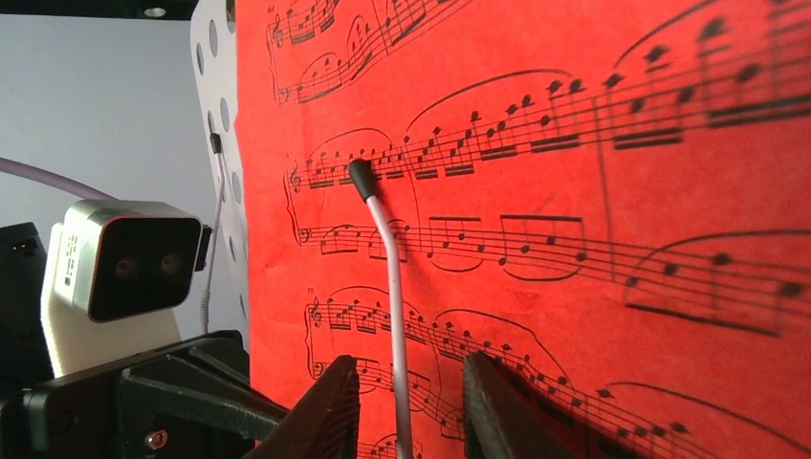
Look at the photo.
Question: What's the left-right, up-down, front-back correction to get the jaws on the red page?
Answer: right: 2.4 centimetres / up: 5.9 centimetres / back: 0.9 centimetres

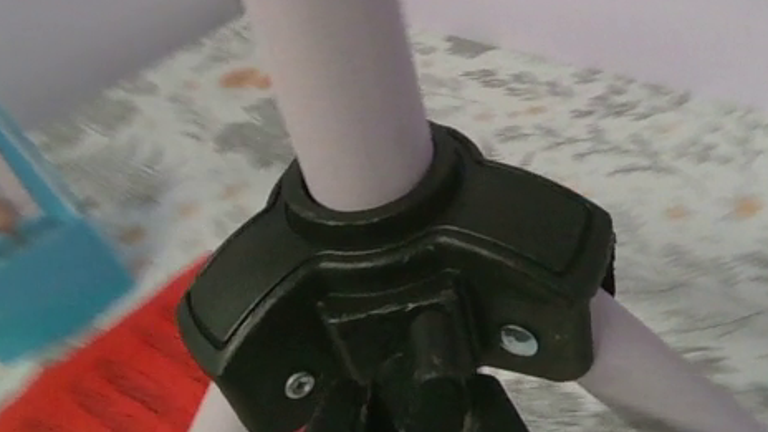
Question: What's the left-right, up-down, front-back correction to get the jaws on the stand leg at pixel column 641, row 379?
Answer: right: 3.0 centimetres / up: 0.5 centimetres / forward: 0.4 centimetres

